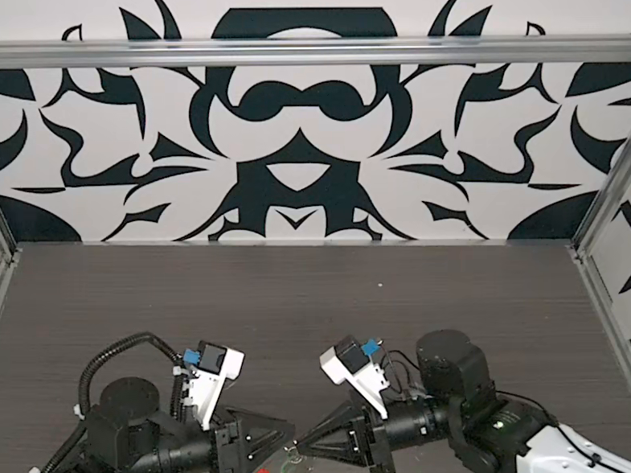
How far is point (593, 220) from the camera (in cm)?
120.1
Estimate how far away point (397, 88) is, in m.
1.020
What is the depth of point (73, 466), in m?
0.612
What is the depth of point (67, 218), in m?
1.223
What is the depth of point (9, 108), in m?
1.042
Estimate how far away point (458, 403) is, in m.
0.620
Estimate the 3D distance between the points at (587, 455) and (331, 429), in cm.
25.4
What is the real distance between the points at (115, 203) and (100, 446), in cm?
72.2
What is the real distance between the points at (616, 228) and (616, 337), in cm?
21.6
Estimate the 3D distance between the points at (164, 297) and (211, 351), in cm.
56.1
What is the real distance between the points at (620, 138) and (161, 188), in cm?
84.5
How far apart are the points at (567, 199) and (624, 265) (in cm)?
16.8
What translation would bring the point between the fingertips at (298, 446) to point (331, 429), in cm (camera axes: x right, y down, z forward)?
3.6, -2.5, -2.1
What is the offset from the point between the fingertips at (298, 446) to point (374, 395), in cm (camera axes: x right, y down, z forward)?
8.4, -6.3, -2.3
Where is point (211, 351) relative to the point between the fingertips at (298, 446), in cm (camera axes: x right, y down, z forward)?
-9.5, -11.4, -4.9
